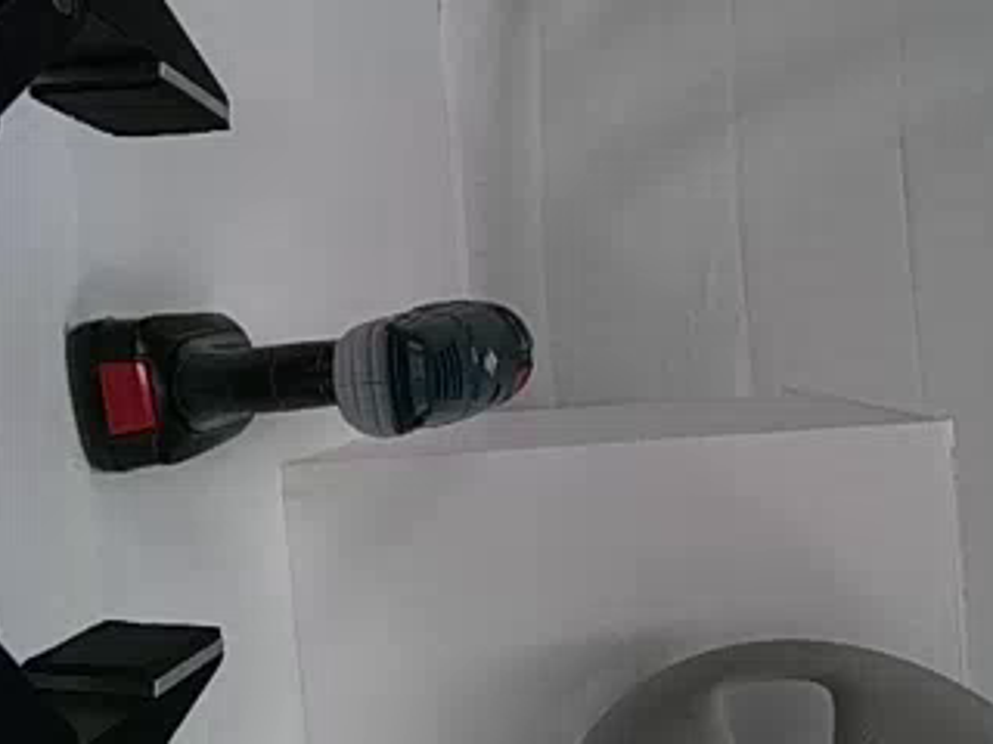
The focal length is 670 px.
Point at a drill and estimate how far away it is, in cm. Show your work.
Pixel: (178, 379)
Opposite edges: (73, 398), (531, 359)
Size in pixels = sqrt((531 - 73)**2 + (398 - 359)**2) = 460 px
Physical size ~ 18.8 cm
Depth = focal length * physical size / size in pixels = 670 * 18.8 / 460 = 27.4 cm
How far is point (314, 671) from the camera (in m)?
0.42
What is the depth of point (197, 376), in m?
0.28
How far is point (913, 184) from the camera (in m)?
0.92
